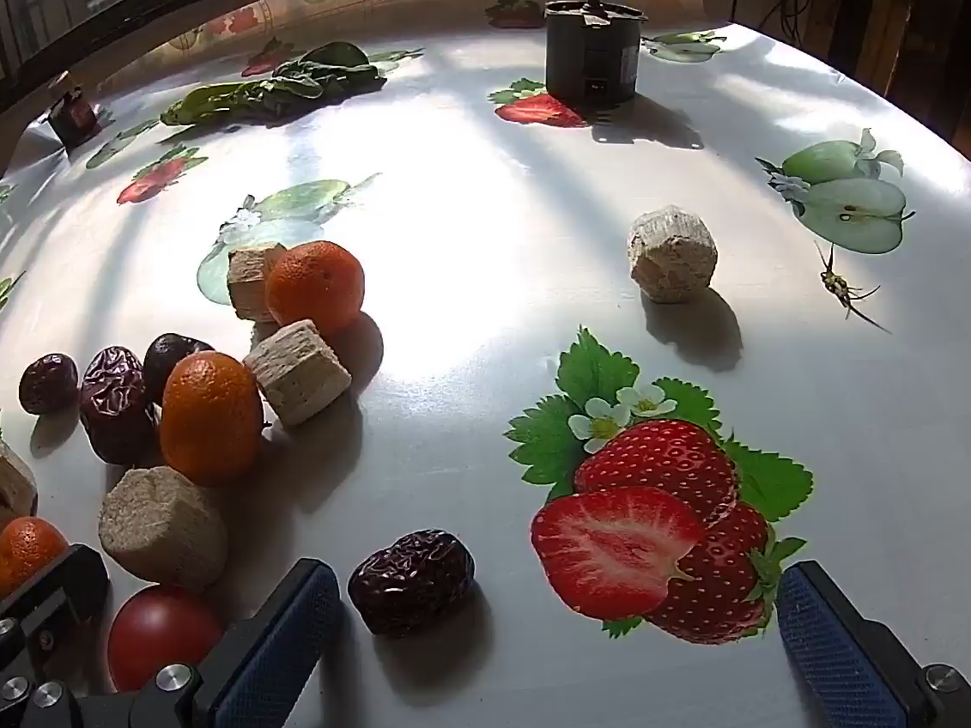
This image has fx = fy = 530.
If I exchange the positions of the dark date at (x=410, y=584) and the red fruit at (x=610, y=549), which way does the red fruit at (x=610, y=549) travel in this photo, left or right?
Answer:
left
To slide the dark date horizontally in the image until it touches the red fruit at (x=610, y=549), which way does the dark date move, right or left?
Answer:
right
